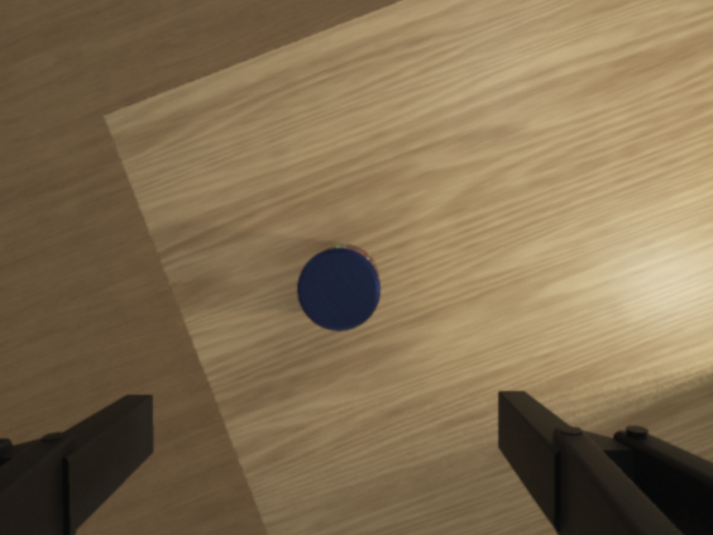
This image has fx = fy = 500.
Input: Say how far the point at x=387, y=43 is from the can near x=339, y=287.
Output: 27.6 cm.
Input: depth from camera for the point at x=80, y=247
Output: 126.1 cm.
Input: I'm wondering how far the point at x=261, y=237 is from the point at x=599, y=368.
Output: 39.9 cm.
